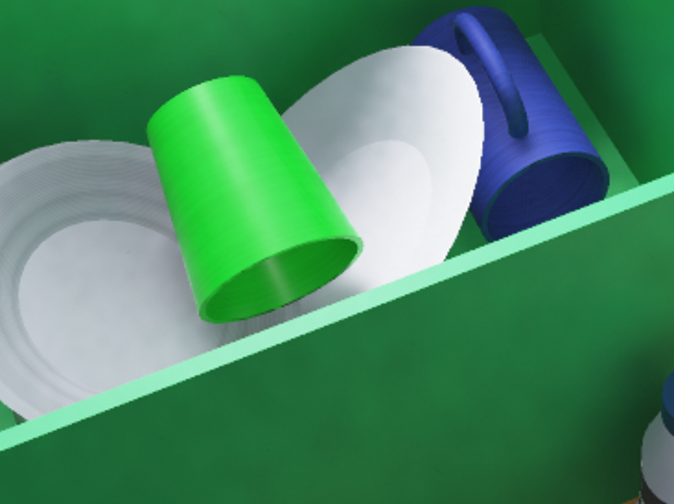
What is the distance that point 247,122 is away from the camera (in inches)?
25.88

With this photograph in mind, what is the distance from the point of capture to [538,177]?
78.2 centimetres

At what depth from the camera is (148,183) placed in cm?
71.9

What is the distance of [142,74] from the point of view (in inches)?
30.49

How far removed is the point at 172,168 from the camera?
660mm

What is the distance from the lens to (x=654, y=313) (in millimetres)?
552

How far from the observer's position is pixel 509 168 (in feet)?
2.330

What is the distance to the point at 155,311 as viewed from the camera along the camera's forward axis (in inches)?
27.22
